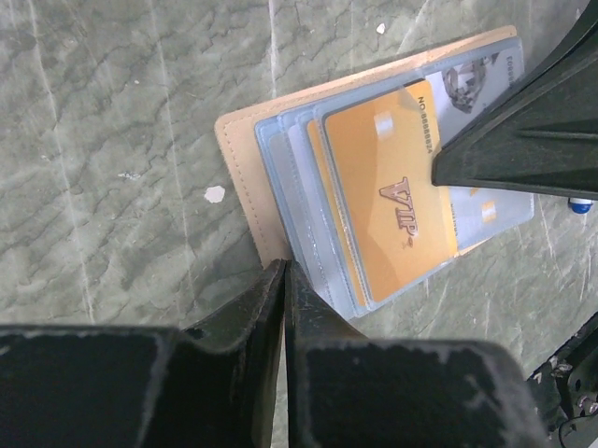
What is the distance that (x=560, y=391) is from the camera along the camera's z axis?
270mm

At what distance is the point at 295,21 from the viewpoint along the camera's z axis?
0.448ft

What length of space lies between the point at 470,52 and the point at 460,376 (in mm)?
177

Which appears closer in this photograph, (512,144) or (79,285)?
(79,285)

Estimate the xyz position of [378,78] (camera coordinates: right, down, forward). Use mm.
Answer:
(34, -62, 153)

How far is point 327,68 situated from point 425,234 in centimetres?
8.7

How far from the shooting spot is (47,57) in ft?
0.355

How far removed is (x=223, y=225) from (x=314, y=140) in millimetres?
48

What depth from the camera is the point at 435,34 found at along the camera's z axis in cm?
16.4

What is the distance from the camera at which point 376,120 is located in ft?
0.490

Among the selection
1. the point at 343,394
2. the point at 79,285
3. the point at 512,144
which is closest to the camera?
the point at 343,394

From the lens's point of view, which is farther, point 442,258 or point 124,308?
point 442,258

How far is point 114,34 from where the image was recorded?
11.4cm

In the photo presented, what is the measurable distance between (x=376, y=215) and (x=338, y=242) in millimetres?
21

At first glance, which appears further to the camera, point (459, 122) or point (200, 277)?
point (459, 122)

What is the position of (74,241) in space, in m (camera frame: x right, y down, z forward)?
(-0.075, 0.005, 0.121)

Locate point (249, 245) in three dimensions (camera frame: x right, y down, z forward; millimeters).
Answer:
(-19, 7, 148)

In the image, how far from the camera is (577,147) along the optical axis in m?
0.145

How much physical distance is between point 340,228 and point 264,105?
0.057 m

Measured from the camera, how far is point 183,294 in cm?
14.1

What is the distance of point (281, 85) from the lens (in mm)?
140

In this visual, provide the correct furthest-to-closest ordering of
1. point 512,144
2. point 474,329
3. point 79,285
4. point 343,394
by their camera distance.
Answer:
point 474,329, point 512,144, point 79,285, point 343,394

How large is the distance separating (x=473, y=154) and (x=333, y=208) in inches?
2.57
